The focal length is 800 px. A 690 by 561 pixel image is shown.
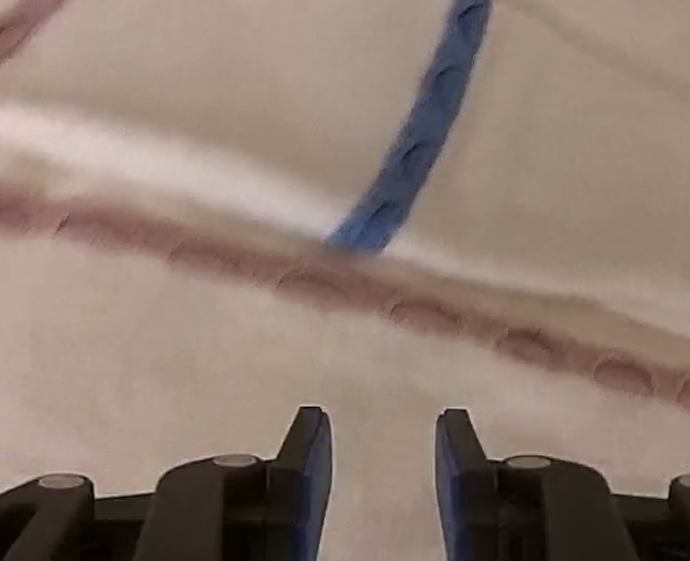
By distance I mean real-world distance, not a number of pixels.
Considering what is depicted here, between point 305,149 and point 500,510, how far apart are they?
176 millimetres

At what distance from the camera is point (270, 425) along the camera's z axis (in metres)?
0.22

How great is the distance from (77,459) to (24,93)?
120 millimetres

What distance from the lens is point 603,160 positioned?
0.29m

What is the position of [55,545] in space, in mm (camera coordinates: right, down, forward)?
(-32, 30, 82)

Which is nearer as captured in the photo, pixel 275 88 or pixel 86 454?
pixel 86 454

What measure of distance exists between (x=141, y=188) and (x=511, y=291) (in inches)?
4.86

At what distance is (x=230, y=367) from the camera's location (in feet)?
0.74

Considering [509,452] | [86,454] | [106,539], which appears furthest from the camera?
[509,452]

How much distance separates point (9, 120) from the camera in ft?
0.78

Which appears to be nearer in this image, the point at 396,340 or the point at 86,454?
the point at 86,454

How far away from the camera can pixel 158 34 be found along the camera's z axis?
26.4 centimetres

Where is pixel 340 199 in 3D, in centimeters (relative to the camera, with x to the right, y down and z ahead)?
(-0.1, -2.6, 25.6)

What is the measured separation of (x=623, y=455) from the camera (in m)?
0.24

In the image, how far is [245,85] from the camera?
0.866 feet

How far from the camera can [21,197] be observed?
23.1cm

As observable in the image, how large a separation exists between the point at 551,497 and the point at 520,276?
0.17 m

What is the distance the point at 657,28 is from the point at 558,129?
0.09 meters

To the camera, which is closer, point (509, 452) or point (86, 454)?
point (86, 454)

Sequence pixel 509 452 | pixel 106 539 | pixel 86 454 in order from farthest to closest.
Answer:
1. pixel 509 452
2. pixel 86 454
3. pixel 106 539

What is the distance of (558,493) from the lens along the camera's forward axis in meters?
0.10

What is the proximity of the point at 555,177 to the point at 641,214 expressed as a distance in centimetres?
3.7

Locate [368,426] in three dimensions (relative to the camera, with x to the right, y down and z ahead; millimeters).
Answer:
(7, 42, 230)
